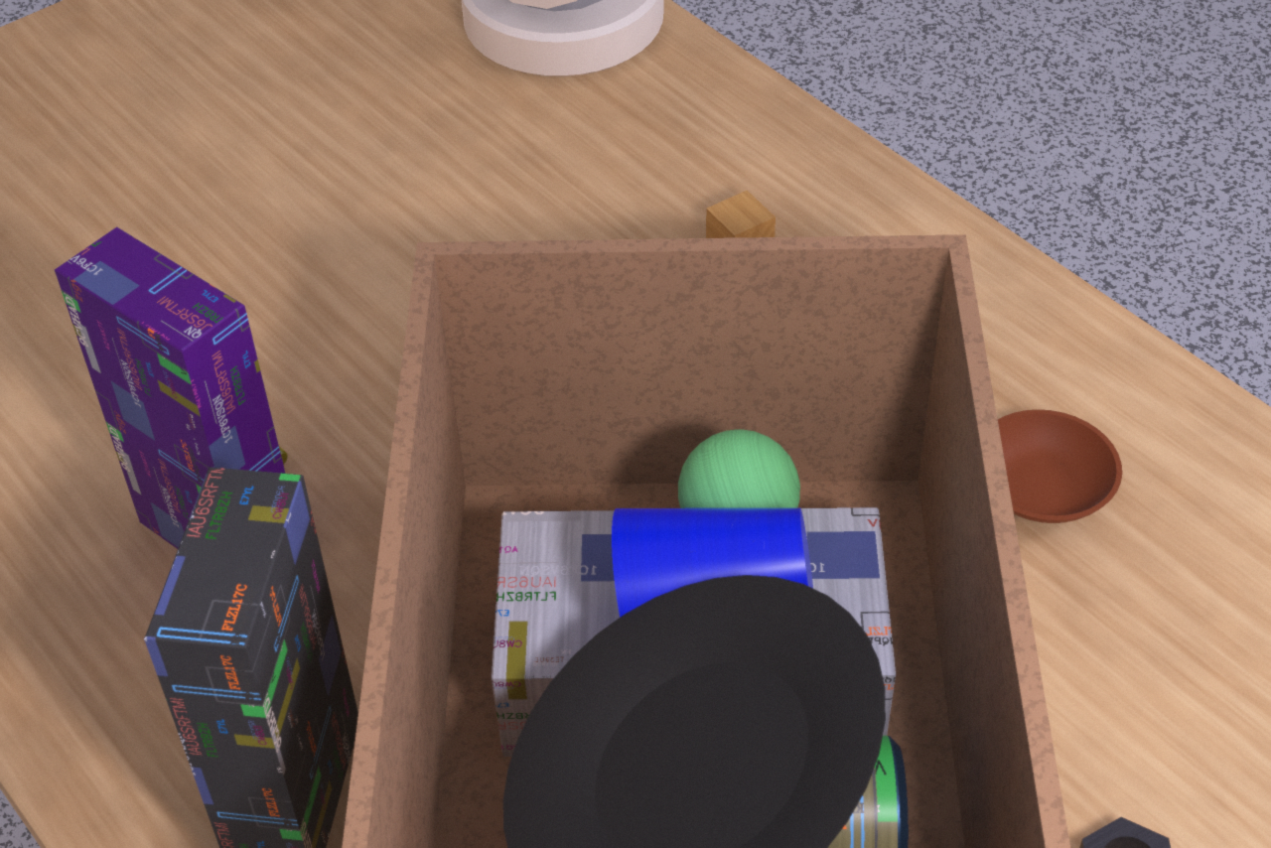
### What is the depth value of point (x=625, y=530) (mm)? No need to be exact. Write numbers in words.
Eight hundred fourteen millimetres

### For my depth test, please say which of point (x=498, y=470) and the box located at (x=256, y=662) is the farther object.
Point (x=498, y=470)

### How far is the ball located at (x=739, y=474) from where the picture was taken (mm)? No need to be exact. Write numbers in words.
Eight hundred fifty millimetres

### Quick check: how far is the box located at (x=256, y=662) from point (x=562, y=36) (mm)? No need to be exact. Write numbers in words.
Six hundred fourteen millimetres

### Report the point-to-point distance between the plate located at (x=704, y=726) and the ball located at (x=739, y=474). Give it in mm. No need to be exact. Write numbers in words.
One hundred thirty-seven millimetres

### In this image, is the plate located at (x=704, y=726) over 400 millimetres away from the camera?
Yes

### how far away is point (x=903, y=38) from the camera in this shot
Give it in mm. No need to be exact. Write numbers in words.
Two thousand three hundred thirty-one millimetres

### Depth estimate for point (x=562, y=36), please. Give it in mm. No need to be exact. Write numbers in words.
One thousand two hundred thirty-three millimetres

